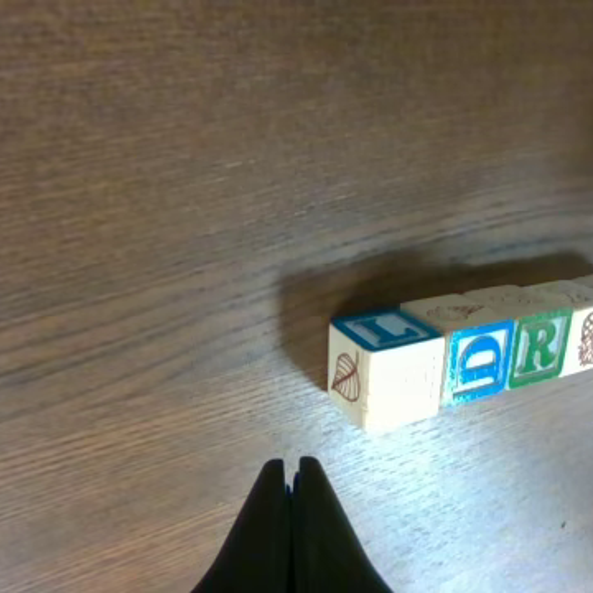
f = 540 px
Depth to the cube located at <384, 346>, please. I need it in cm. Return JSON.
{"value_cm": 17.3}
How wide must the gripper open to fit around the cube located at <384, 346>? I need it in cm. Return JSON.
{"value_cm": 4.0}
